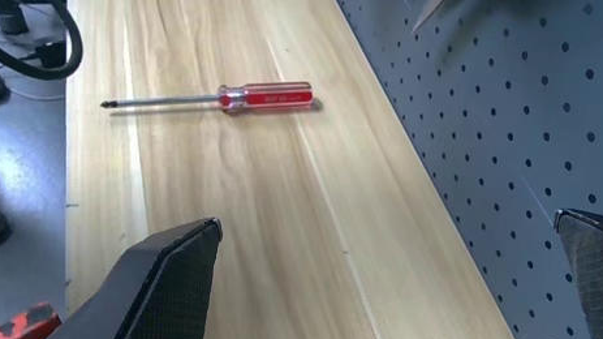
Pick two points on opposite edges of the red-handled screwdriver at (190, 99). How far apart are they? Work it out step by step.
True size ≈ 17.9 cm
Edges: (102, 105), (311, 93)
Apparent size = √((311 − 102)² + (105 − 93)²) = 209 px
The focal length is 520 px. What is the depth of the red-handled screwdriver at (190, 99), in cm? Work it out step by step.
Distance from the camera = focal length × true size / apparent size = 520 × 17.9 / 209 = 44.5 cm
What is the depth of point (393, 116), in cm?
49.2
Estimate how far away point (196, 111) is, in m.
0.450
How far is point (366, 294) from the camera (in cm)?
36.6
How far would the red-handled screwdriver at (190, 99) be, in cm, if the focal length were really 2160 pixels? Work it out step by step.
Distance from the camera = focal length × true size / apparent size = 2160 × 17.9 / 209 = 185.0 cm
